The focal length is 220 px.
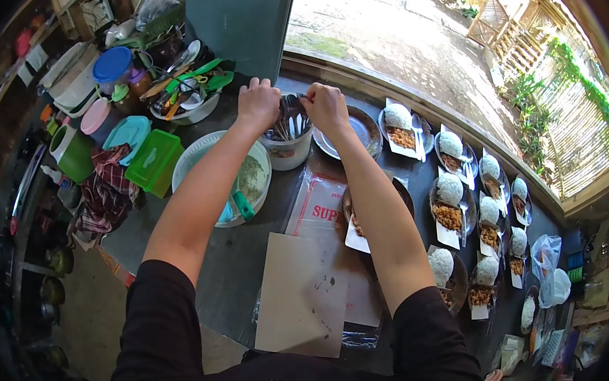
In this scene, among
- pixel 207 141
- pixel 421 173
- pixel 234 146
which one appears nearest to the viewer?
pixel 234 146

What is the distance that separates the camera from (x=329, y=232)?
0.497m

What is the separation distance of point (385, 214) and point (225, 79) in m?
0.549

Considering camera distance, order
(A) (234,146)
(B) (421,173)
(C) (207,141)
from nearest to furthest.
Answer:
(A) (234,146)
(C) (207,141)
(B) (421,173)

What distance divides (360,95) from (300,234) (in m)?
0.486

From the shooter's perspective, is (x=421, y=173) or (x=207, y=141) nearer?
(x=207, y=141)

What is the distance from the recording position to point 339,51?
7.696 ft

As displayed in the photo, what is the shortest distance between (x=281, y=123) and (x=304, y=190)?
17.1cm

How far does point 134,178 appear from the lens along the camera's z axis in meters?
0.430

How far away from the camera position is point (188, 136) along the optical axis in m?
0.583

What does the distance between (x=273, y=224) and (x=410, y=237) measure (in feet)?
1.026

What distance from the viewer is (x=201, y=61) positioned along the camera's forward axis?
0.550 m

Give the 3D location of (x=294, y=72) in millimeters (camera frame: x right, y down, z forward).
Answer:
(-34, -427, 720)

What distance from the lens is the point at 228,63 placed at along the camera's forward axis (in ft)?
1.872

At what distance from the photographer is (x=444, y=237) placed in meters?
0.468

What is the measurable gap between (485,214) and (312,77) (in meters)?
0.730

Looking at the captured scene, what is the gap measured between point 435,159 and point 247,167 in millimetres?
544

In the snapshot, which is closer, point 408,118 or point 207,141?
point 207,141

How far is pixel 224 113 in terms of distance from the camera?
0.607 meters

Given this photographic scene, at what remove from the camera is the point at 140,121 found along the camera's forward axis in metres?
0.485

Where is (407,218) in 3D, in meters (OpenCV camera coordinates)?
(0.146, 0.039, 0.289)

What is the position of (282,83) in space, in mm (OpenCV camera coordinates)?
(-72, -355, 669)
